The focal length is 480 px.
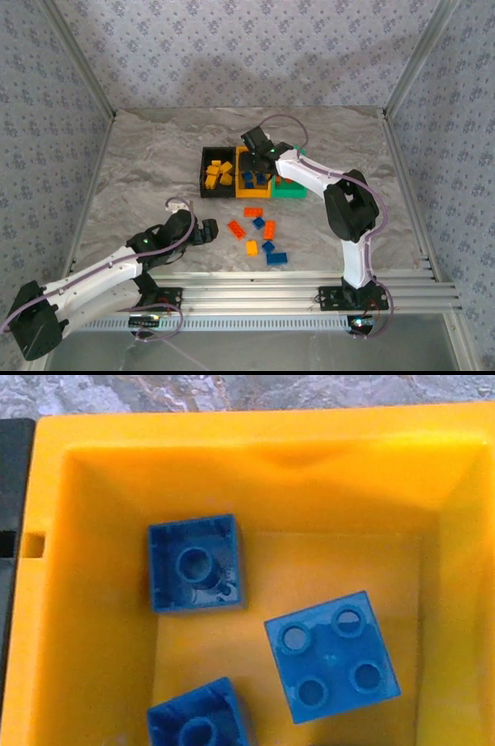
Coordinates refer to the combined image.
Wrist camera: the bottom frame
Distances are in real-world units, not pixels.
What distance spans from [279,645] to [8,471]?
0.09m

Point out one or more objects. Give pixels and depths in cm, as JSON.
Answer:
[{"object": "yellow bin", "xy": [451, 550], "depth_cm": 13.3}]

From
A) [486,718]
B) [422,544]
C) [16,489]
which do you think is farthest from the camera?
[422,544]

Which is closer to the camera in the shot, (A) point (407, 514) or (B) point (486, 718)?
(B) point (486, 718)

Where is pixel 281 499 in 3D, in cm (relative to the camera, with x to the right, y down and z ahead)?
(1.0, -1.8, 14.7)

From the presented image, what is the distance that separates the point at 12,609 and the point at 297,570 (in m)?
0.10

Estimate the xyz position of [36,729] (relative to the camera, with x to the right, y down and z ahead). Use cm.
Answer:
(-5.1, 4.1, 11.0)

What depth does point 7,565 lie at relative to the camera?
119mm

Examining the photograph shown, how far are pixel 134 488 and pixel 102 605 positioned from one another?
0.119 feet

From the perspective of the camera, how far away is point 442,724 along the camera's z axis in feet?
0.44

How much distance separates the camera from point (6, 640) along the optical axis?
116mm

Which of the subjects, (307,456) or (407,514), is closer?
(307,456)

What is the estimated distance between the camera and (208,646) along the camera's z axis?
0.18 metres

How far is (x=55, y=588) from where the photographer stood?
118 millimetres

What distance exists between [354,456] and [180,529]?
0.239ft

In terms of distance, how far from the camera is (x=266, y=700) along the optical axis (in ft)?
0.57

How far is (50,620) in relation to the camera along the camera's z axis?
0.12 m

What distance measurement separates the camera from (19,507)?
0.12 metres
